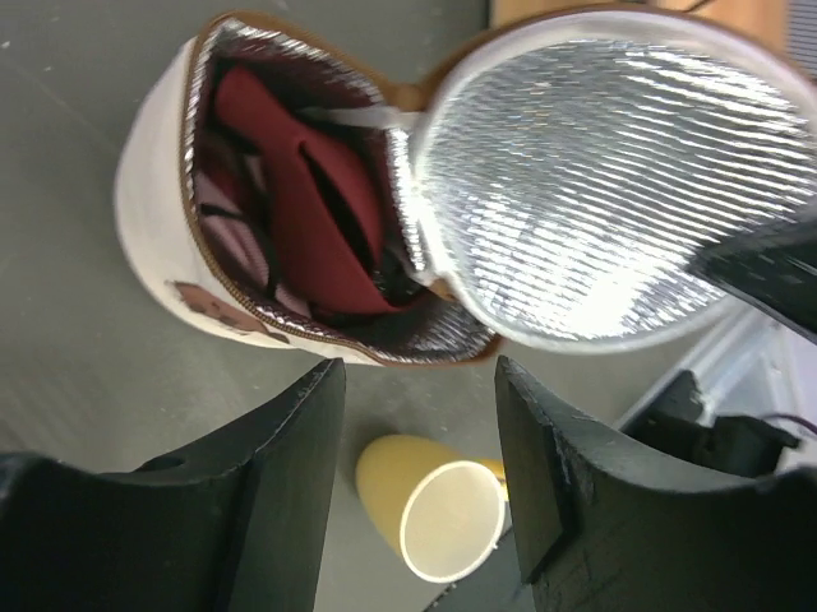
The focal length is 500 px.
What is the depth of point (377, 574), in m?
0.417
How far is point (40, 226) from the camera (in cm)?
29.1
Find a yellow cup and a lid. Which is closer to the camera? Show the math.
Yellow cup: at (432, 500), depth ≈ 38.2 cm
Lid: at (596, 145), depth ≈ 20.0 cm
Depths: 20.0 < 38.2
Answer: lid
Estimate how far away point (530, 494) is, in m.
0.102
